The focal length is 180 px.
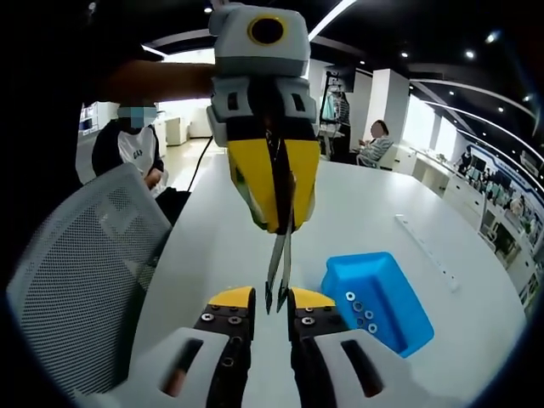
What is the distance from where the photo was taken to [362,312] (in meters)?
0.20

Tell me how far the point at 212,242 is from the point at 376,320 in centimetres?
29.9

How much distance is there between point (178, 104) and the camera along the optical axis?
3.46m

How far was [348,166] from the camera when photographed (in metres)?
0.81

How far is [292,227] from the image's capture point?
0.272 feet

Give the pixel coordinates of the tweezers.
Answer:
(279, 256)

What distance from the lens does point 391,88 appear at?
2.75 metres

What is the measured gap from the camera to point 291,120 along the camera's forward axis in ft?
0.34

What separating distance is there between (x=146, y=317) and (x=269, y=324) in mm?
166

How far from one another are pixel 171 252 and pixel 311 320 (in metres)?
0.28

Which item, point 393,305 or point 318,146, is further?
point 393,305

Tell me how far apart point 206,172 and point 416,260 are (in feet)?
2.14

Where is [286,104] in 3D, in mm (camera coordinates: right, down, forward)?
(9, -71, 109)

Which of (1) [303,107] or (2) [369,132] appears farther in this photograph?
(2) [369,132]

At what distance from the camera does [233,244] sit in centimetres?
30.8

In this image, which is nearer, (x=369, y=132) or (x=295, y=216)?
(x=295, y=216)

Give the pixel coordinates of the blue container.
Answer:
[339,276]

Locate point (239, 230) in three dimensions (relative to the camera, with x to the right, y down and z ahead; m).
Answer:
(-0.066, 0.045, 0.342)

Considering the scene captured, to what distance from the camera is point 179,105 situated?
11.490 feet
